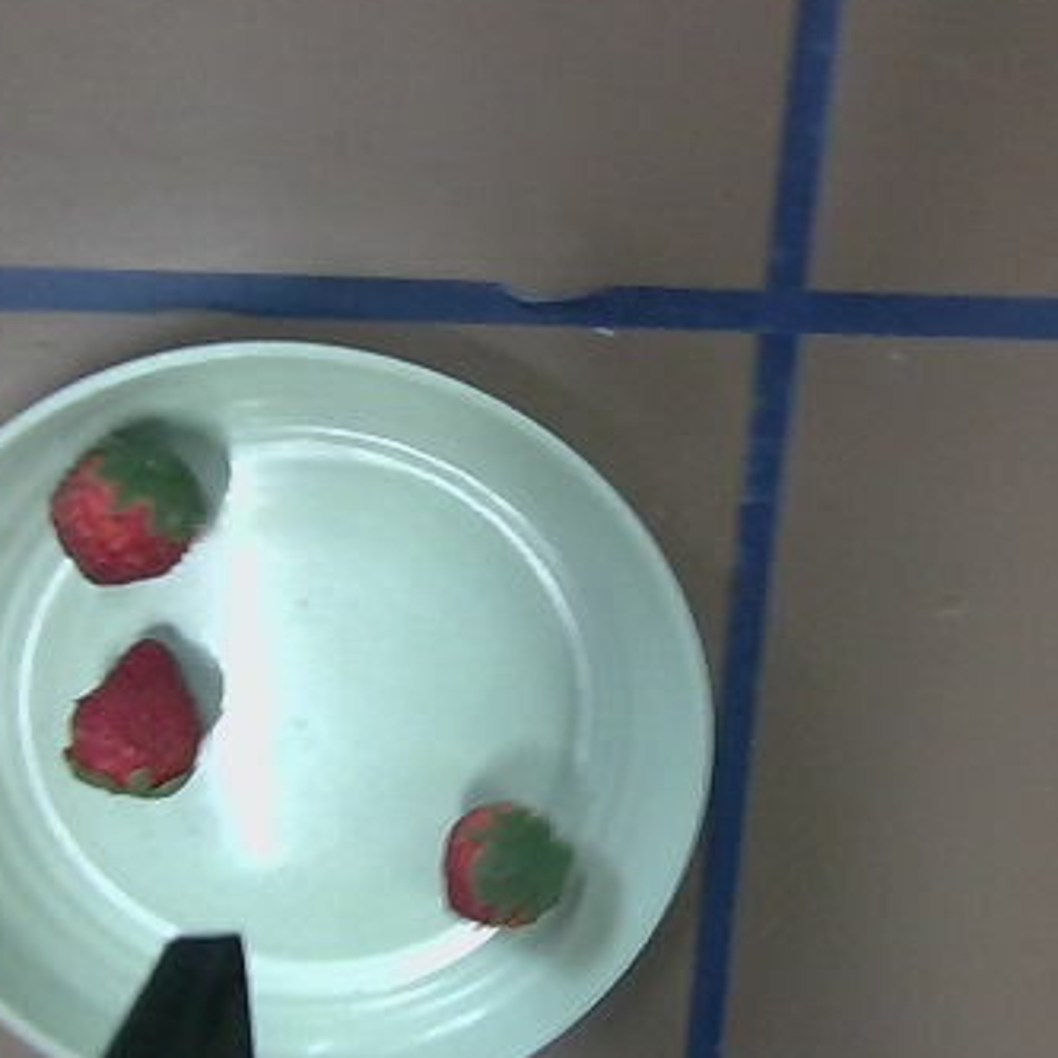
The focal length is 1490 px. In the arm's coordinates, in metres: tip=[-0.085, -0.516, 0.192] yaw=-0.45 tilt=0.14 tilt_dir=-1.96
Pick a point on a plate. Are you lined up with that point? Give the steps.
Plate: pixel (424, 621)
Spot straight below the gripper: (646, 482)
Offset right in the picture ≈ -0.053 m
Offset up in the picture ≈ -0.030 m
Picture right, in the arm's axes = (cos(yaw), sin(yaw)) = (cos(-0.45), sin(-0.45)) = (0.900, -0.435)
Picture up, in the arm's axes = (-sin(yaw), cos(yaw)) = (0.435, 0.900)
Move = offset right × picture right + offset up × picture up = -0.053 × (0.900, -0.435) + (-0.030) × (0.435, 0.900) = (-0.061, -0.004) m
Target = tip + move = (-0.085, -0.516) + (-0.061, -0.004) = (-0.146, -0.520) m
Distance to move = √((-0.061)² + (-0.004)²) = 0.061 m
Lined up (within 0.02 m)? 0.061 ≥ 0.02, so no
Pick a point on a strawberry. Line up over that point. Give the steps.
Strawberry: pixel (503, 853)
Spot straight below the gripper: (646, 482)
Offset right in the picture ≈ -0.035 m
Offset up in the picture ≈ -0.081 m
Picture right, in the arm's axes = (cos(yaw), sin(yaw)) = (cos(-0.45), sin(-0.45)) = (0.900, -0.435)
Picture up, in the arm's axes = (-sin(yaw), cos(yaw)) = (0.435, 0.900)
Move = offset right × picture right + offset up × picture up = -0.035 × (0.900, -0.435) + (-0.081) × (0.435, 0.900) = (-0.067, -0.058) m
Target = tip + move = (-0.085, -0.516) + (-0.067, -0.058) = (-0.152, -0.574) m
Distance to move = √((-0.067)² + (-0.058)²) = 0.089 m
Lined up before moving (within 0.02 m)? 0.089 ≥ 0.02, so no
